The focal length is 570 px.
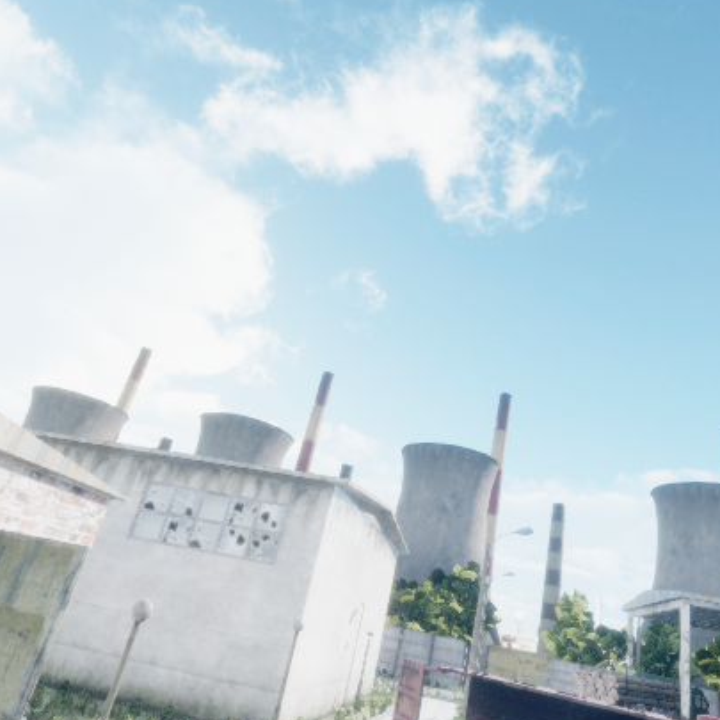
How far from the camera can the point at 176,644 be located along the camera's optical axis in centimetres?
1904

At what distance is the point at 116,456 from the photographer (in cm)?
2272

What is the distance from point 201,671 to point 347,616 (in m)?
7.42

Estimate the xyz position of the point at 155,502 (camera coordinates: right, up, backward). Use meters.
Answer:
(-12.76, -9.26, -37.68)

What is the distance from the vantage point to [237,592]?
19385 millimetres

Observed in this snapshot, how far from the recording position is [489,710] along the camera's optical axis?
12.9m

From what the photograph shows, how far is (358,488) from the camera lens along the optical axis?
21186 millimetres

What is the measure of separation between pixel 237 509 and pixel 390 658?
22.6m

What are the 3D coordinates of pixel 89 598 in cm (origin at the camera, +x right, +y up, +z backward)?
(-910, -827, -2038)

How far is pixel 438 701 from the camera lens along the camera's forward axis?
35.3 m

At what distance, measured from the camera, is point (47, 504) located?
9.65 meters

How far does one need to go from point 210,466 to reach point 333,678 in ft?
33.5

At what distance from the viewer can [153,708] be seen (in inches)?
721

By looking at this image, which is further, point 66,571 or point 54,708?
point 54,708

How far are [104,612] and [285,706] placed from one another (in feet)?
23.0

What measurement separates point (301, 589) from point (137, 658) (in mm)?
5659

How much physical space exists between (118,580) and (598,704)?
16.4 metres

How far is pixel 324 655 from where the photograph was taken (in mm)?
21553

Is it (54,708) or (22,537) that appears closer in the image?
(22,537)

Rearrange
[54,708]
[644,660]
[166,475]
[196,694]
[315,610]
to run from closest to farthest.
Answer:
[54,708] < [196,694] < [315,610] < [166,475] < [644,660]

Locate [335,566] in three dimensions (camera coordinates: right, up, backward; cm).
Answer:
(-82, -792, -2158)

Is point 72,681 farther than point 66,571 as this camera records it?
Yes

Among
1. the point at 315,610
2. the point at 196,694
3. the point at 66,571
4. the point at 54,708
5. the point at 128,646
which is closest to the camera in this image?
the point at 66,571
